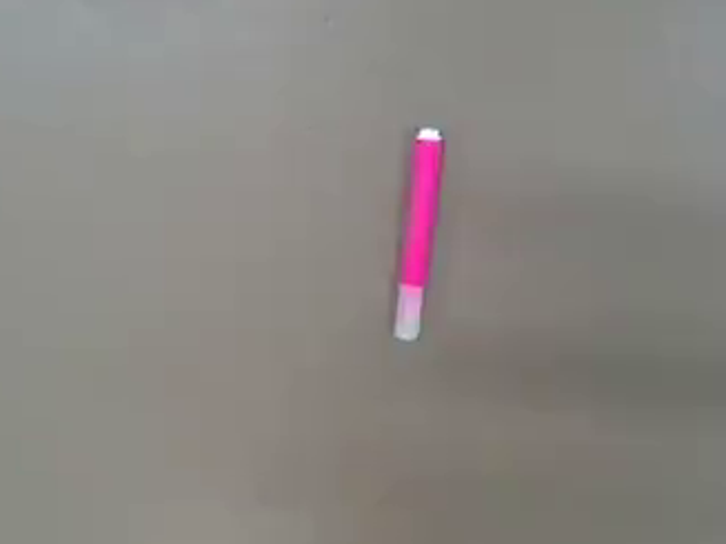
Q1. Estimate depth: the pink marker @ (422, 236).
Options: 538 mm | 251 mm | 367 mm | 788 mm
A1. 538 mm

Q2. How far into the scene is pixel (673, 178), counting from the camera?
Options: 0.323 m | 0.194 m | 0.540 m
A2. 0.540 m

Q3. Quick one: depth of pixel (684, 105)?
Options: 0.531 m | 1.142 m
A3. 0.531 m

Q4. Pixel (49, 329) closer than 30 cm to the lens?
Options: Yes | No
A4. No

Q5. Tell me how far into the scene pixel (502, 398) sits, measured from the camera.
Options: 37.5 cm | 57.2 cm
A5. 57.2 cm

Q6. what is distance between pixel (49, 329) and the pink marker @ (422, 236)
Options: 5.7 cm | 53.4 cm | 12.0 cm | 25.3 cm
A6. 25.3 cm

